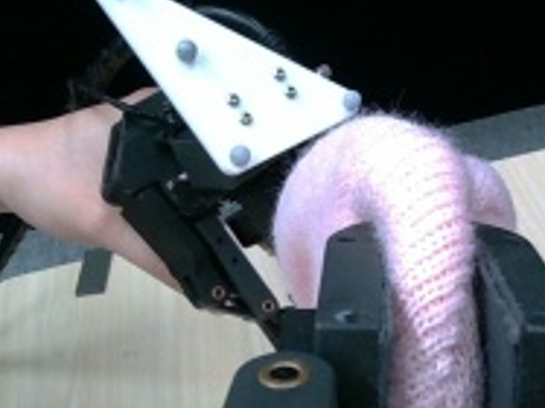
Prompt: Depth check: which is nearer the camera, the spot at (252, 394) or the spot at (304, 118)?
A. the spot at (304, 118)
B. the spot at (252, 394)
Response: B. the spot at (252, 394)

Prompt: Tell me how far it is between the spot at (476, 289) and the spot at (531, 339).
A. 20 millimeters
B. 35 millimeters
Response: A. 20 millimeters

Prompt: Of the two, the spot at (243, 205) and the spot at (476, 289), which is closest to the camera?
A. the spot at (476, 289)
B. the spot at (243, 205)
Response: A. the spot at (476, 289)

Prompt: Distance of the spot at (252, 394) relative to the spot at (371, 394)? A rough figure will do.
Response: 17 millimeters.

